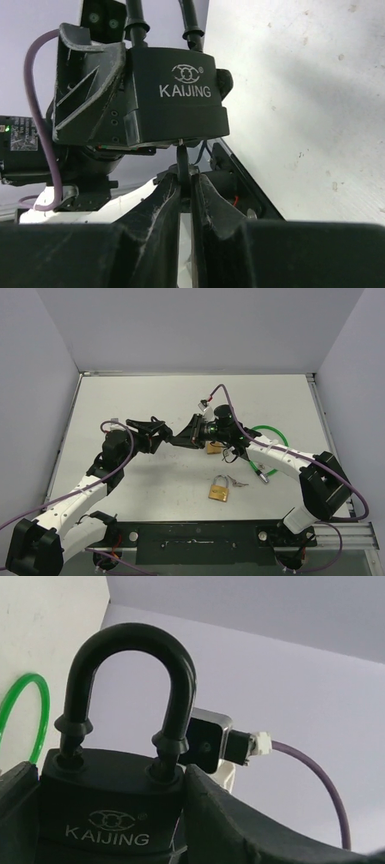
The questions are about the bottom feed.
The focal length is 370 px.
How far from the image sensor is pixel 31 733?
580 millimetres

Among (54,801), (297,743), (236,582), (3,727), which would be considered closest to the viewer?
(54,801)

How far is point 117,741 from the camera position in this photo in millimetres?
863

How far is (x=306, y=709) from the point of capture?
94.2cm

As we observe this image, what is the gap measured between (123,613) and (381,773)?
0.715 m

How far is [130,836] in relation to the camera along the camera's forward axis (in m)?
0.127

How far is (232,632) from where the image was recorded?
3.175ft

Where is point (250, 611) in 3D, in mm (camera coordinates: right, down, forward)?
(125, -243, 877)

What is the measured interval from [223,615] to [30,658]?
528mm

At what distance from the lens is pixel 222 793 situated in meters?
0.110

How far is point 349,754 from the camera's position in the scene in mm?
928

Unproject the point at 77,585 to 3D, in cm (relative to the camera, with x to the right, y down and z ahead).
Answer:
(-20.3, -24.1, 63.8)

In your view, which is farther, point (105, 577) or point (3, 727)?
point (105, 577)

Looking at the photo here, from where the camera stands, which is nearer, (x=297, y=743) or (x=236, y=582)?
(x=236, y=582)

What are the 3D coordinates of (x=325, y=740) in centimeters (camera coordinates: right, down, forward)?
(30.0, 5.0, 92.8)

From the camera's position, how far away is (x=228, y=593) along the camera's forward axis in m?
0.825

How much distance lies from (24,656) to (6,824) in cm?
45.0

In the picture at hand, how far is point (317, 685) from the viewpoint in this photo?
0.958 metres

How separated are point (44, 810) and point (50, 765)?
0.016 m

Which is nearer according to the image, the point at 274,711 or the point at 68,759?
the point at 68,759

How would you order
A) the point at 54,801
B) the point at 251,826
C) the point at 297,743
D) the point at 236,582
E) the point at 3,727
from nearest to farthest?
the point at 251,826 < the point at 54,801 < the point at 3,727 < the point at 236,582 < the point at 297,743

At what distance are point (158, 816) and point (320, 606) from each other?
78.4 centimetres

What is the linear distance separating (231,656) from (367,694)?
0.329 metres
